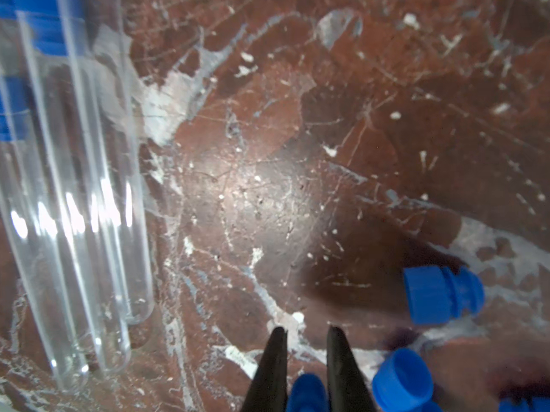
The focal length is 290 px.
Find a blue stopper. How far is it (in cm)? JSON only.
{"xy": [403, 381], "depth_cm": 9.6}
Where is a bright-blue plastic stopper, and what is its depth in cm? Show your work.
Location: (446, 293)
Edges: (408, 298), (483, 288)
Size in pixels = sqrt((483 - 408)^2 + (298 - 288)^2) = 76 px
Real size: about 2.1 cm
Depth = focal length * real size / size in pixels = 290 * 2.1 / 76 = 8.0 cm
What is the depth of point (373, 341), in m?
0.109
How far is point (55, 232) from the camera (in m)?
0.130
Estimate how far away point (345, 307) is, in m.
0.107
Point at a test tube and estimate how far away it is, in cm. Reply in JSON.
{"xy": [18, 141], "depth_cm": 11.6}
